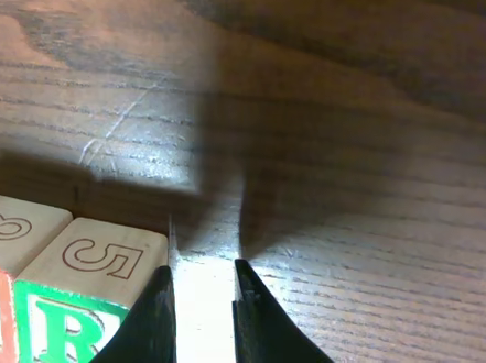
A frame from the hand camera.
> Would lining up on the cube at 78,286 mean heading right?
No
